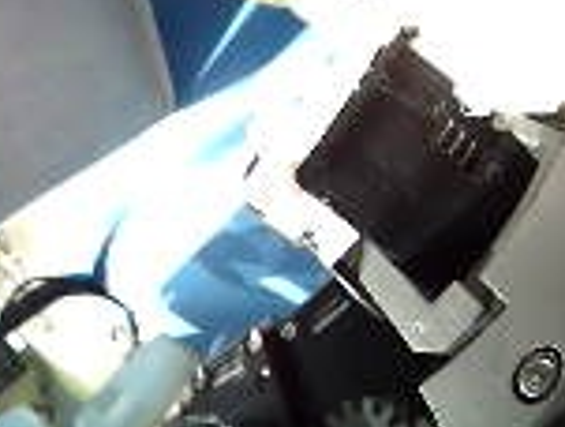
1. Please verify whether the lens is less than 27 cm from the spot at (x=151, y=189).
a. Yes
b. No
a. Yes
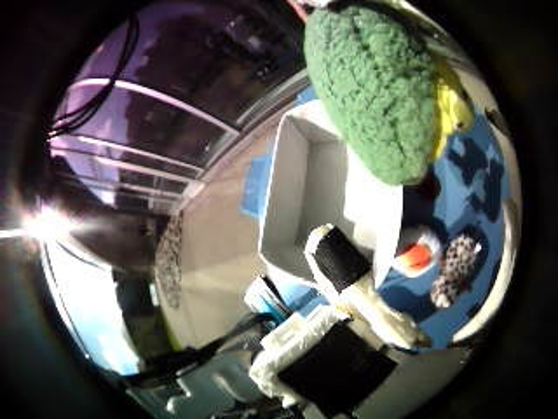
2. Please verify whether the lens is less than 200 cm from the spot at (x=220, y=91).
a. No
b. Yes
b. Yes
